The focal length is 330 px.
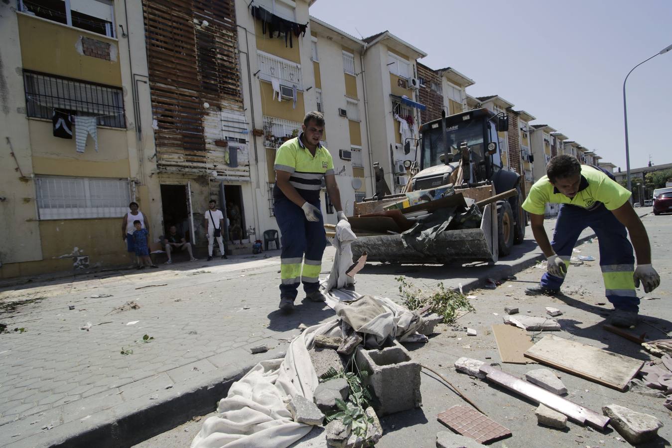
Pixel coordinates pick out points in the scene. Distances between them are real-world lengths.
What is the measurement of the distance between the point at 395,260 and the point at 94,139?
880 cm

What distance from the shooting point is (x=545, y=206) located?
10.6ft

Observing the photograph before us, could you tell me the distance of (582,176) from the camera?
284 centimetres

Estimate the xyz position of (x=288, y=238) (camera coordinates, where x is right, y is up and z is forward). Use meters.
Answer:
(-0.47, -0.14, 3.30)

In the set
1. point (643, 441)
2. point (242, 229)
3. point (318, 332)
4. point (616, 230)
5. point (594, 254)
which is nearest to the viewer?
point (643, 441)

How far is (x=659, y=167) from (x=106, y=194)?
284 ft

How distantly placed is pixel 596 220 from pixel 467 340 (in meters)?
1.74

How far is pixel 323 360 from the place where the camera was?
196 cm

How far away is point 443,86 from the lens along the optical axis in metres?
24.0

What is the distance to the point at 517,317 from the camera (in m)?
2.88

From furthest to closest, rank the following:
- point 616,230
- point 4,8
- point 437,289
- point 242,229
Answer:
point 242,229
point 4,8
point 437,289
point 616,230

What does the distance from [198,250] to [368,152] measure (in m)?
11.6

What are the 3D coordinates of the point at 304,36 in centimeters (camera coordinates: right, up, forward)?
(-147, 868, 1537)

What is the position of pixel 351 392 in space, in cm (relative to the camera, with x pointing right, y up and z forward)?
(8, -90, 178)

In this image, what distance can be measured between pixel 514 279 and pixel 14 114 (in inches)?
451

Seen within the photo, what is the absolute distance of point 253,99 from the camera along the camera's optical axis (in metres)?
13.2

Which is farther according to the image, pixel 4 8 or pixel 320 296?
pixel 4 8

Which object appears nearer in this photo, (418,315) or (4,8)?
(418,315)

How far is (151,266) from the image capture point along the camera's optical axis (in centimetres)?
898

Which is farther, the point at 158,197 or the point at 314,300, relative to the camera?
the point at 158,197

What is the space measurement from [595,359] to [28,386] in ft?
11.5

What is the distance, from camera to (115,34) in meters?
9.84

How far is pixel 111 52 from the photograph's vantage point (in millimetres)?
9734
